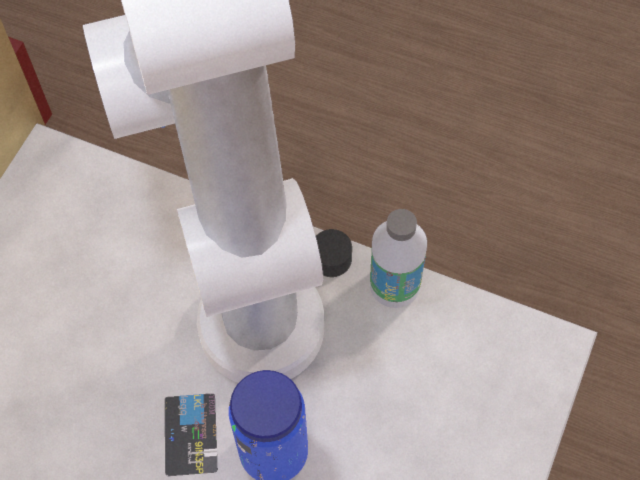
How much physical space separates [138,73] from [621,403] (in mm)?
1213

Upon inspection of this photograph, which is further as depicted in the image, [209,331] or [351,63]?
[351,63]

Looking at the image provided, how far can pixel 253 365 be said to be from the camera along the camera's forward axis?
1154 millimetres

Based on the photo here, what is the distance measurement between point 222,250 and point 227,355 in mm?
207

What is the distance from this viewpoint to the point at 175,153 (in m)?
2.088

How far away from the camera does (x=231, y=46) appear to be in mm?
791

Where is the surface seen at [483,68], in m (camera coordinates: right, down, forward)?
(0.321, -0.337, 2.170)

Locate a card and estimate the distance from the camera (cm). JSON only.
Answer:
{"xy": [190, 434], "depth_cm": 115.5}

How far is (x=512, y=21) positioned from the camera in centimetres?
222.3

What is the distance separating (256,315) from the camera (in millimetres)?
1082

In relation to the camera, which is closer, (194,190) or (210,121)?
(210,121)

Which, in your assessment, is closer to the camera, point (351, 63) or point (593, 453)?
point (593, 453)

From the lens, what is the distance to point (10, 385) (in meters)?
1.184

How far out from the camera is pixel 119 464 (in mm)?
1142

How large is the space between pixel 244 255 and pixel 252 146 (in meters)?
0.130

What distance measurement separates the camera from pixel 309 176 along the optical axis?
206.1 centimetres

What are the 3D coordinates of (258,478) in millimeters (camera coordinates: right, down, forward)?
(-62, 241, 1117)

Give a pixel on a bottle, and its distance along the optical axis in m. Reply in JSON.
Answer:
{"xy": [397, 260], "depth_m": 1.126}

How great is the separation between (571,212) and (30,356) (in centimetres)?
114.0
